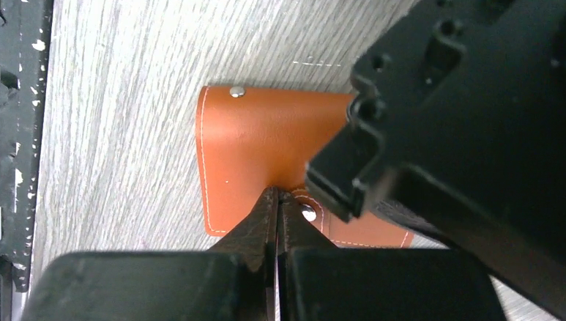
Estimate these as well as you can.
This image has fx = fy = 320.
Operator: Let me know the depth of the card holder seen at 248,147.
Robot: 0.140 m
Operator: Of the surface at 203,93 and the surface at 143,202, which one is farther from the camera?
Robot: The surface at 143,202
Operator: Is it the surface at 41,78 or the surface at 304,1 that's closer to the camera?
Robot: The surface at 304,1
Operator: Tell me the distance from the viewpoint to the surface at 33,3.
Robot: 0.126 m
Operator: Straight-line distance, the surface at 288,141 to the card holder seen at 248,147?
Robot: 0.018 m
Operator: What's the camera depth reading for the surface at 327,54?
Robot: 0.129 m
